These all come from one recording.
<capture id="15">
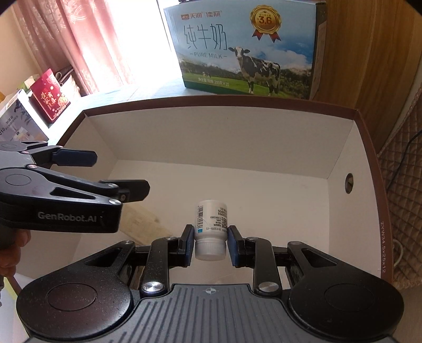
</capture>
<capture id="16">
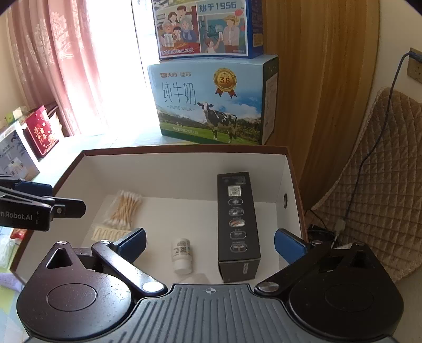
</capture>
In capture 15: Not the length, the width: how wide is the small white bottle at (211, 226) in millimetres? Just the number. 22
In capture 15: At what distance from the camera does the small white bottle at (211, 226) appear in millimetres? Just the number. 131
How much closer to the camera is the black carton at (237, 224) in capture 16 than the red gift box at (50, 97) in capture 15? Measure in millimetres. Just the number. 237
